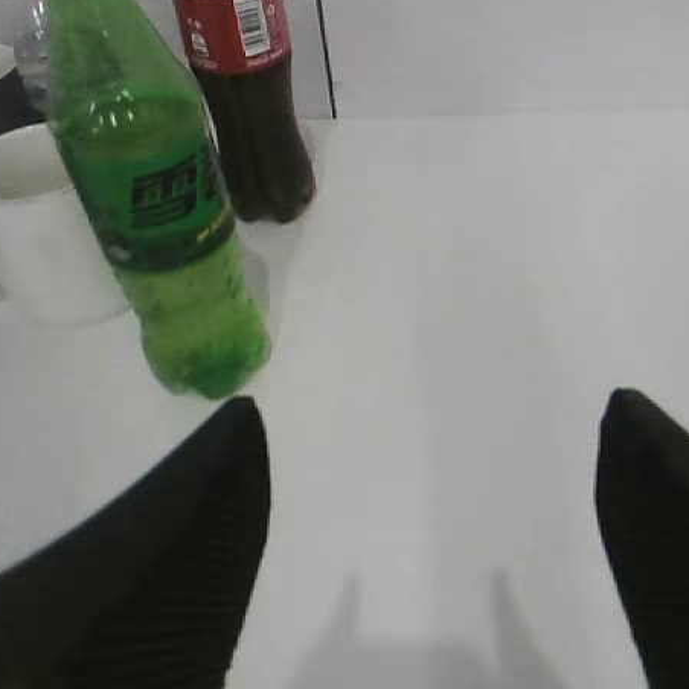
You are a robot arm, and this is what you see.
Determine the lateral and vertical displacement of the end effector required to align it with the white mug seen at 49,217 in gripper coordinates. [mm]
191 to the left, 49 down
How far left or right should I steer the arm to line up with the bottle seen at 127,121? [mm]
114 to the left
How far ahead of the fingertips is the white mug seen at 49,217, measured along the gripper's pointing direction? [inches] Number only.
10.6
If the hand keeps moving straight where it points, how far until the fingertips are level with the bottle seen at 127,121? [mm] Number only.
191
